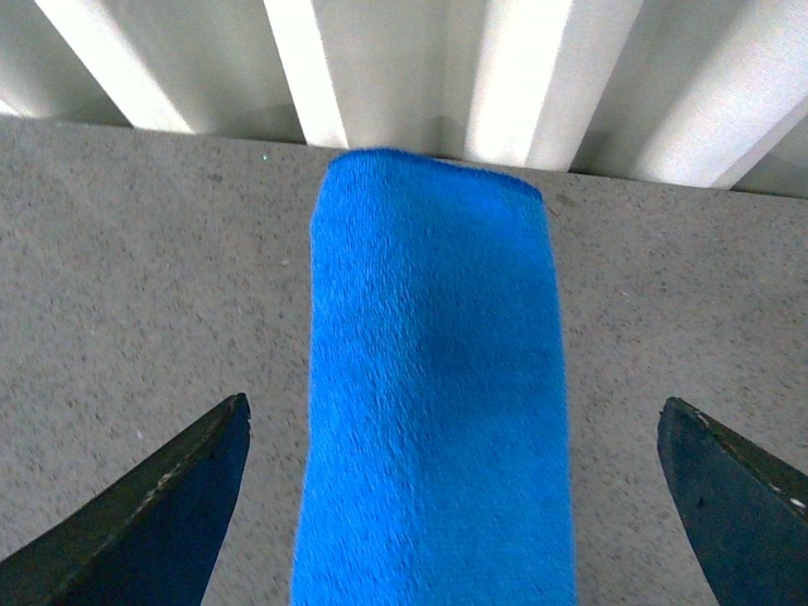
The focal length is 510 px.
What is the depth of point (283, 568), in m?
0.30
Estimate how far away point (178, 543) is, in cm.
7.5
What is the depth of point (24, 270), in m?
0.38
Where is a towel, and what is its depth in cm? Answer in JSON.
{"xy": [436, 504], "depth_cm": 17.5}
